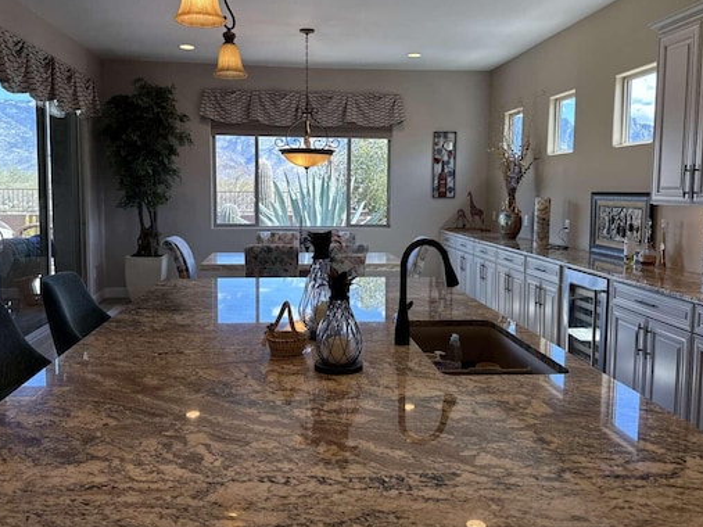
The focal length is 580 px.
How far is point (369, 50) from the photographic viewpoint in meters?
6.36

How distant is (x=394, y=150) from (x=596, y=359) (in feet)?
14.2

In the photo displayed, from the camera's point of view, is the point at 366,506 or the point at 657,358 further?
the point at 657,358

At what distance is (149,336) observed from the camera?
6.56ft

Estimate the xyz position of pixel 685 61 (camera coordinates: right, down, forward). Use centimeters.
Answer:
(191, -115, 328)

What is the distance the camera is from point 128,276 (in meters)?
6.75

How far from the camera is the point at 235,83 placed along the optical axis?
7159mm

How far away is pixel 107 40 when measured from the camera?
19.9 ft

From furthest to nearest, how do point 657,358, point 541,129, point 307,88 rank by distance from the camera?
point 307,88 → point 541,129 → point 657,358

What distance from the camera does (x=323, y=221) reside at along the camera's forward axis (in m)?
7.63

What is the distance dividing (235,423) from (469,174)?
6.79 metres

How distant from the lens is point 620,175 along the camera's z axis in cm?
462

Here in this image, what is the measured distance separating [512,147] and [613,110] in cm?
208

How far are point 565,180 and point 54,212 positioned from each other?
5.05 metres

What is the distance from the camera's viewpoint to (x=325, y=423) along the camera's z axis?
127 centimetres

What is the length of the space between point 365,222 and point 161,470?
668 cm

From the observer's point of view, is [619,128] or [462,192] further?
[462,192]

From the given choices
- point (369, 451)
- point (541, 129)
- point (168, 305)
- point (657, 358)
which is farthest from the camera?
point (541, 129)

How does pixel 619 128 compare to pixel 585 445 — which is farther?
pixel 619 128

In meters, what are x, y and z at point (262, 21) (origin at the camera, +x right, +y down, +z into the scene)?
(-0.81, -2.22, 5.26)

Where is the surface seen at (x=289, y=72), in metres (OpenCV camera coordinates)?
(-0.79, -2.40, 7.26)

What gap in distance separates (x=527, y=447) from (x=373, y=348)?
0.76 meters

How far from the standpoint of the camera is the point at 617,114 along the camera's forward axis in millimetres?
4651
